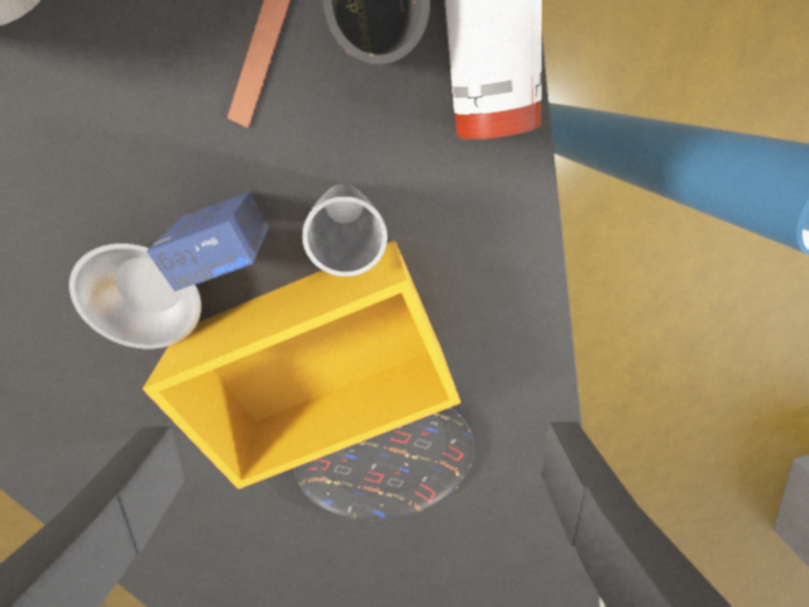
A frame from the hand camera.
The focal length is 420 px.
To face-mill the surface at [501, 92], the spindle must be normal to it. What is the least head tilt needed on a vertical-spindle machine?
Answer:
12 degrees
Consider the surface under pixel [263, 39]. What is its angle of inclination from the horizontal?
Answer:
0 degrees
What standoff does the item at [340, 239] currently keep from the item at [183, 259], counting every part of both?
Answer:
0.04 metres
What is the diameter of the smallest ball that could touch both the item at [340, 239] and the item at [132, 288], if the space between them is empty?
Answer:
0.10 metres
